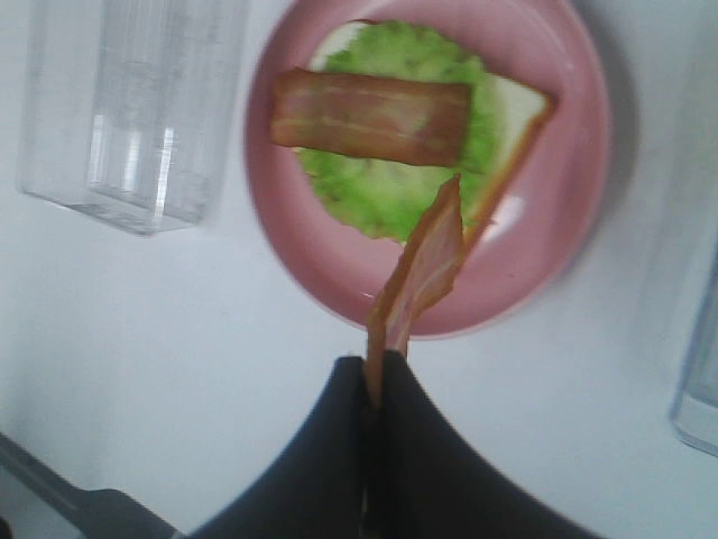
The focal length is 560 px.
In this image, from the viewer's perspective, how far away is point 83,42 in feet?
1.460

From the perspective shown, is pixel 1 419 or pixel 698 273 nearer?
pixel 698 273

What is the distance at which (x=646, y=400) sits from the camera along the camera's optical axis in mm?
272

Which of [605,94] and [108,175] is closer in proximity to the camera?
[605,94]

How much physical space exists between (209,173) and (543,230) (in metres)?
0.230

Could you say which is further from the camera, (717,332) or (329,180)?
(329,180)

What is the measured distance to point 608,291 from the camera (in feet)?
0.913

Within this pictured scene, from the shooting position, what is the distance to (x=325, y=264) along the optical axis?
1.100 feet

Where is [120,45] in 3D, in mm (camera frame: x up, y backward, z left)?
(155, -431, 182)

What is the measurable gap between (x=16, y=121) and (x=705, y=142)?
1.708ft

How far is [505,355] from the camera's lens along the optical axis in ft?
0.991

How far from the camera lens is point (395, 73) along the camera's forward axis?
0.959ft

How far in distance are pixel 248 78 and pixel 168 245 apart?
13.5cm

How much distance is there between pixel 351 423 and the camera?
8.9 centimetres

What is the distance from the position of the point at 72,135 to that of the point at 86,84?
0.042m

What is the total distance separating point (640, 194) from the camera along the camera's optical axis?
27.0cm

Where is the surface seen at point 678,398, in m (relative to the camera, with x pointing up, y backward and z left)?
(-0.070, -0.266, -0.150)

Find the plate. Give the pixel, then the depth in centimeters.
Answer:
[561, 240], 26.7 centimeters
